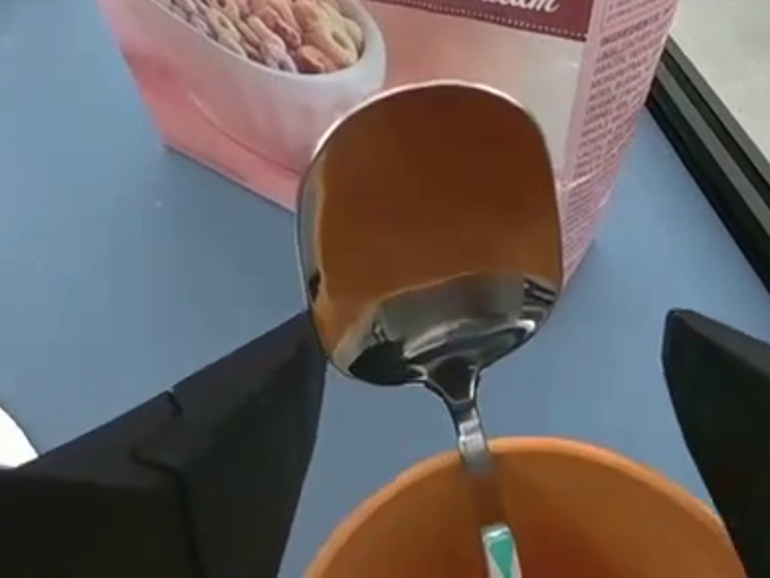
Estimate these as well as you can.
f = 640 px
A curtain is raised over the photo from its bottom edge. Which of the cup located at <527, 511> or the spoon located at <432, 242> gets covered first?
the cup
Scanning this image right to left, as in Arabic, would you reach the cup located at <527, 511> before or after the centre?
before
